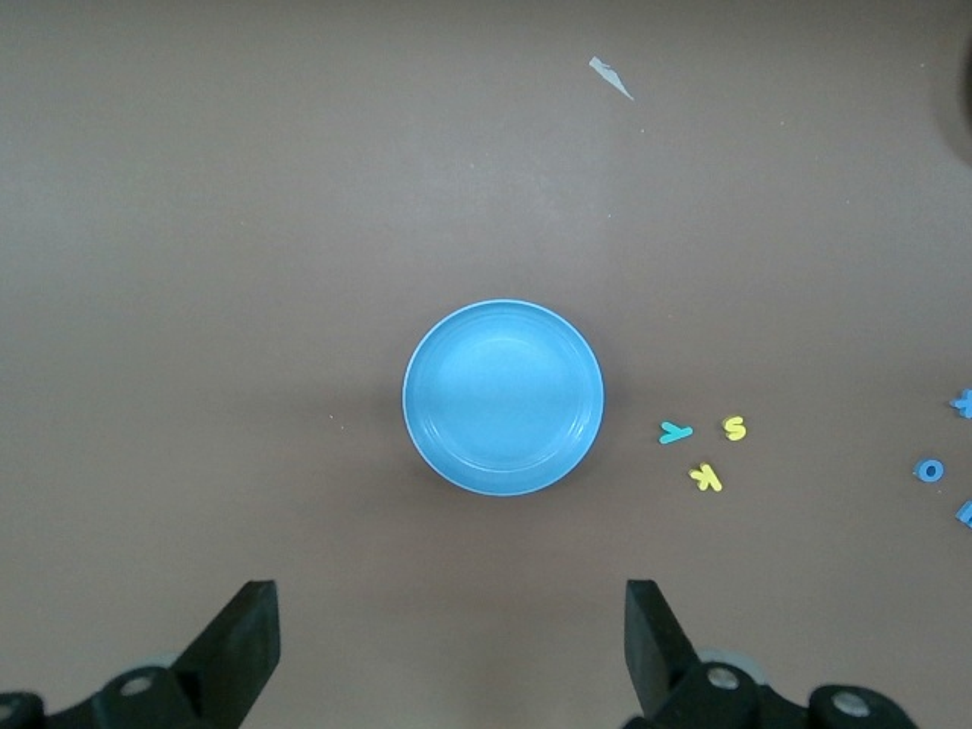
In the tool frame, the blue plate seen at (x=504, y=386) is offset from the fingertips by 2 cm right, 1 cm up and 44 cm forward.
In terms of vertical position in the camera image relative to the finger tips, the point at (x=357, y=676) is further down.
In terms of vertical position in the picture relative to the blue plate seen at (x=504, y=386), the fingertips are further down.
